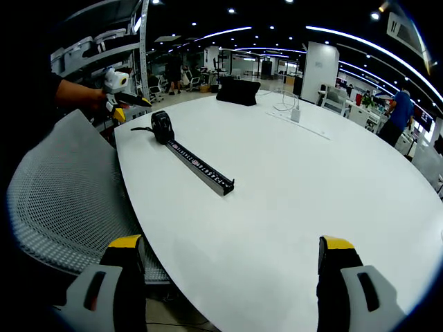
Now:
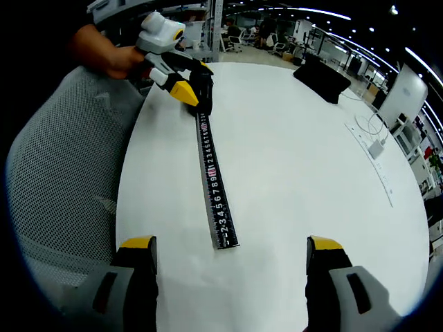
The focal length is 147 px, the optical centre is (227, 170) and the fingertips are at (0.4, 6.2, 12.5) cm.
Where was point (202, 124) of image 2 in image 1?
[173, 145]
